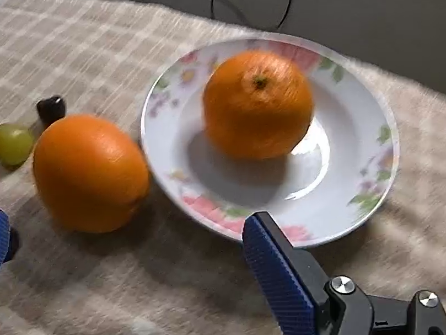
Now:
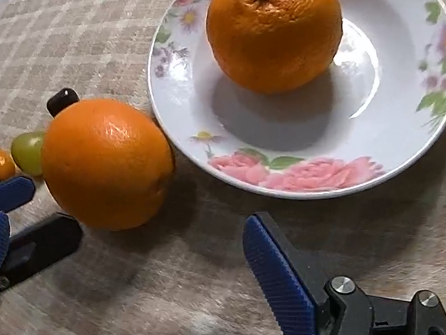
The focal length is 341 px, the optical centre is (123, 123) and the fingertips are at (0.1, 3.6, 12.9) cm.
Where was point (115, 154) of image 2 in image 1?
[109, 169]
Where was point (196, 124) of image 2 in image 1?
[173, 164]
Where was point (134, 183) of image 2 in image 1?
[117, 197]
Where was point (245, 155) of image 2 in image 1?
[208, 199]
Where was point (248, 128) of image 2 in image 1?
[213, 179]
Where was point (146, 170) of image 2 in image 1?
[130, 189]
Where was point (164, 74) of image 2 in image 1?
[156, 116]
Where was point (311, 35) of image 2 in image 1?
[286, 125]
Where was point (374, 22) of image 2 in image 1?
[335, 128]
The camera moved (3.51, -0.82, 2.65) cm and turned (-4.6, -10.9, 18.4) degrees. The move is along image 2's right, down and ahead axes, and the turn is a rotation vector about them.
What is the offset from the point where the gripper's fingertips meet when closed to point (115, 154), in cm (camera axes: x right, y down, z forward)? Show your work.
Same point in image 1: (109, 169)
Lens distortion: small
With the camera's turn undone = (109, 169) rotated by (4.6, 10.9, -18.4) degrees = (184, 134)
Parallax in x = 184 − 115 = 69 px
Pixels from centre = 184 − 123 = 61 px
Depth = (focal length × move right − pixels from centre × move ahead) / parallax = (341 × 3.51 − 61 × 2.65) / 69 = (1196.91 − 161.65) / 69 = 1035.26 / 69 = 15.0 cm
Right of the camera = (x − centre x) × depth / focal length = (115 − 123) × 15.0 / 341 = -0.4 cm
Down from the camera = (y − centre y) × depth / focal length = (154 − 123) × 15.0 / 341 = 1.4 cm
From the fingertips = (right, down, depth) − fingertips = (-0.4, 1.4, 15.0) − (0.1, 3.6, 12.9) = (-0.5, -2.2, 2.1) cm
Is that point where the fingertips would close? no
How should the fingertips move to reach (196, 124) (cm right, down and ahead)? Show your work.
Same point in image 1: (173, 164)
Lens distortion: small
With the camera's turn undone = (173, 164) rotated by (4.6, 10.9, -18.4) degrees = (247, 109)
Parallax in x = 247 − 196 = 51 px
Pixels from centre = 247 − 123 = 124 px
Depth = (focal length × move right − pixels from centre × move ahead) / parallax = (341 × 3.51 − 124 × 2.65) / 51 = (1196.91 − 328.6) / 51 = 868.31 / 51 = 17.0 cm
Right of the camera = (x − centre x) × depth / focal length = (196 − 123) × 17.0 / 341 = 3.6 cm
Down from the camera = (y − centre y) × depth / focal length = (124 − 123) × 17.0 / 341 = 0.0 cm
From the fingertips = (right, down, depth) − fingertips = (3.6, 0.0, 17.0) − (0.1, 3.6, 12.9) = (3.5, -3.6, 4.1) cm
Is that point where the fingertips would close? no
